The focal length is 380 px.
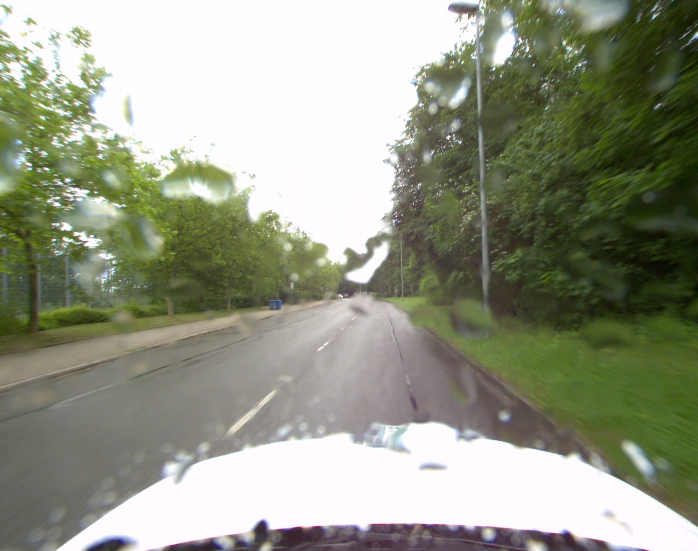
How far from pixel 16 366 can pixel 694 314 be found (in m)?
14.5

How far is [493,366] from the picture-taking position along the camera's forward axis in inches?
257

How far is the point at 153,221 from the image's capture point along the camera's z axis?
552 inches

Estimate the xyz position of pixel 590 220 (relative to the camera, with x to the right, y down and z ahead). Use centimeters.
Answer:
(512, -114, 775)

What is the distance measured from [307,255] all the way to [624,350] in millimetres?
49431

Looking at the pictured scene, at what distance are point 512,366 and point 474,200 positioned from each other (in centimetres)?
677

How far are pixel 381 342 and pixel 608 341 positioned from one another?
585 cm

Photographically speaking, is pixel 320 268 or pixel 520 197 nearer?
pixel 520 197

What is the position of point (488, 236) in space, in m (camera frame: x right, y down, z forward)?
(4.09, -1.11, 10.85)

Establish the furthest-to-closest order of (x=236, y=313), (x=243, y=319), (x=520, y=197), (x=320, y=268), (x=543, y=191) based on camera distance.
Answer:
(x=320, y=268) → (x=236, y=313) → (x=243, y=319) → (x=520, y=197) → (x=543, y=191)

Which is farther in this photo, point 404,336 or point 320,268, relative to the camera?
point 320,268

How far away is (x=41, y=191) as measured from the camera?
11.6 meters

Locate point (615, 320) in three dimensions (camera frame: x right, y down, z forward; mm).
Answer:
(5691, 945, 7680)

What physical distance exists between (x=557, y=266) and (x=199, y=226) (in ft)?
78.7

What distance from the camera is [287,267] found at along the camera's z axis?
5260 centimetres

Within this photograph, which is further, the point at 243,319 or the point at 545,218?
the point at 243,319

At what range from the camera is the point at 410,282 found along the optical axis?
206ft

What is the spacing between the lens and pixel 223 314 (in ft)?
99.9

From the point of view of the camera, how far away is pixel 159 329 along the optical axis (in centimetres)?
1910

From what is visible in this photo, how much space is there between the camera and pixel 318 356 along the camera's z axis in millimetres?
8924

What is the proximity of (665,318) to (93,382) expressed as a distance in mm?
10510

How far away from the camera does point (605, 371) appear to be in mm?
4894

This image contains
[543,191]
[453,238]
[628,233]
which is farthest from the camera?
[453,238]
